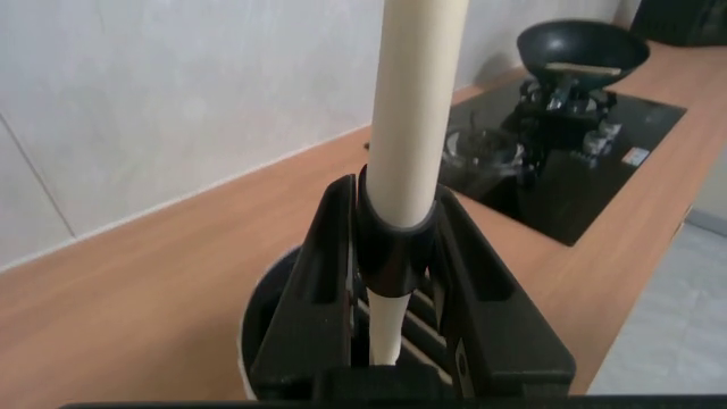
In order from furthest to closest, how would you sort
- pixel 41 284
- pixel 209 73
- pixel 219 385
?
pixel 209 73
pixel 41 284
pixel 219 385

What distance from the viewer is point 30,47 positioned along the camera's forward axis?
0.41 m

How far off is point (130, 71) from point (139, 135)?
0.295 feet

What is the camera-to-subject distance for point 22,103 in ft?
1.39

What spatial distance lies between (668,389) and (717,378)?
198 millimetres

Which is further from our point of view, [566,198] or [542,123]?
[542,123]

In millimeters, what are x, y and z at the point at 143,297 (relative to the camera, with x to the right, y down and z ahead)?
(-251, 100, 422)

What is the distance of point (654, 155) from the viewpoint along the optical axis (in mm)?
719

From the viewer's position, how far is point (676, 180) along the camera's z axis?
648 mm

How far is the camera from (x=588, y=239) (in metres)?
0.53

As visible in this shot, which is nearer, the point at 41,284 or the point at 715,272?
the point at 41,284

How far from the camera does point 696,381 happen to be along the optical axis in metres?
1.17

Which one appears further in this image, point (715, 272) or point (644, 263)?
point (715, 272)

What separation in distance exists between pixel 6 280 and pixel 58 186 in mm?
127

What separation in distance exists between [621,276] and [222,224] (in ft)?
1.81

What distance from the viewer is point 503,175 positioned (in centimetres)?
65.3

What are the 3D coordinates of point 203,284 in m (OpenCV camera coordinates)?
(-0.189, 0.089, 0.441)

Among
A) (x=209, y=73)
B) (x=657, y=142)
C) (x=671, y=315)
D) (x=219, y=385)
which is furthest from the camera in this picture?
(x=671, y=315)

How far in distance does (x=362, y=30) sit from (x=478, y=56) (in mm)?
454

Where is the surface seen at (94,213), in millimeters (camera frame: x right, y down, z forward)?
(-391, 4, 534)

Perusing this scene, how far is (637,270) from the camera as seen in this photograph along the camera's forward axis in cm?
47.9

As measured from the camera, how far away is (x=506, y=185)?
24.67 inches

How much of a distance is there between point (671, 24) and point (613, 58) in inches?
31.70
